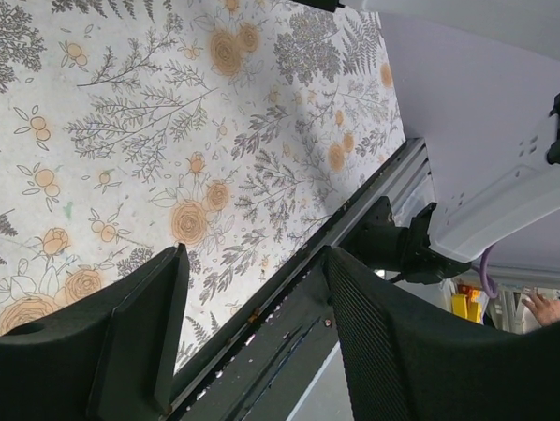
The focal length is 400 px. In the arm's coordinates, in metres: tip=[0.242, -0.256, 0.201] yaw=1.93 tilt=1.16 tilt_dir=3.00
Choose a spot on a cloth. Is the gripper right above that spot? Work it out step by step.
Cloth: at (114, 113)
Spot straight below the gripper: (53, 238)
Gap right in the image ≈ 0.041 m
Gap up in the image ≈ 0.095 m
Image right, in the arm's axes = (cos(yaw), sin(yaw)) = (cos(1.93), sin(1.93)) = (-0.352, 0.936)
Image up, in the arm's axes = (-sin(yaw), cos(yaw)) = (-0.936, -0.352)
Move = gap right × image right + gap up × image up = 0.041 × (-0.352, 0.936) + 0.095 × (-0.936, -0.352) = (-0.103, 0.005) m
New position = tip + move = (0.242, -0.256) + (-0.103, 0.005) = (0.139, -0.251) m
Length of the move = √((-0.103)² + 0.005²) = 0.103 m
Lined up (within 0.02 m)? 0.103 ≥ 0.02, so no
